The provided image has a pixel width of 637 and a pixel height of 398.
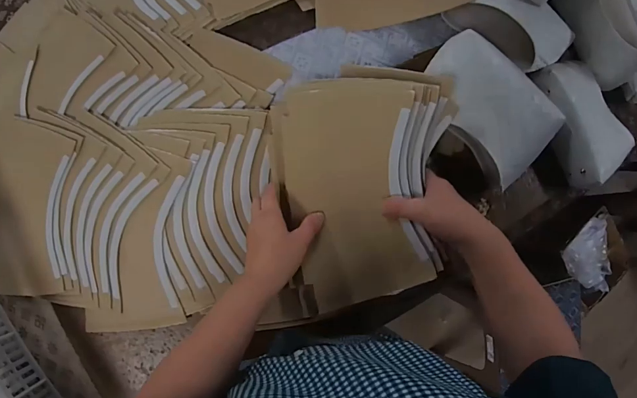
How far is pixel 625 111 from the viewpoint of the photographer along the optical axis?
0.596 m

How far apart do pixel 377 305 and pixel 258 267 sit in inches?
6.86

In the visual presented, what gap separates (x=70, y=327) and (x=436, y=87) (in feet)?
1.976

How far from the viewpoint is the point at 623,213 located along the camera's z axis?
1.082 m

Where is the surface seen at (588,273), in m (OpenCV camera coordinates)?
(0.797, 0.207, 0.982)

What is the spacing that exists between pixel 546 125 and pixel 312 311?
1.347 ft

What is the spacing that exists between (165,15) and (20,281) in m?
0.467

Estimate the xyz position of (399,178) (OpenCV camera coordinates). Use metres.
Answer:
(0.095, -0.025, 0.468)

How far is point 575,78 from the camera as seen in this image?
0.513 meters

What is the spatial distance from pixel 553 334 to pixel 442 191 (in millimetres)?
205

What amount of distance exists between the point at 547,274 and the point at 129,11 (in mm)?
1143

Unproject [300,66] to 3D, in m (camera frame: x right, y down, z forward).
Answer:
(-0.026, -0.192, 0.562)

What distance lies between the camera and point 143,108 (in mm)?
533

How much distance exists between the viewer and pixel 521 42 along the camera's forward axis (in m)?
0.581

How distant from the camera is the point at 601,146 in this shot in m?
0.506

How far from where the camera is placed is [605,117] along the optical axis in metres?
0.515

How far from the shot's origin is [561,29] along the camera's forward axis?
0.510 m

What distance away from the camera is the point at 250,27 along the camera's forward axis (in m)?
0.560
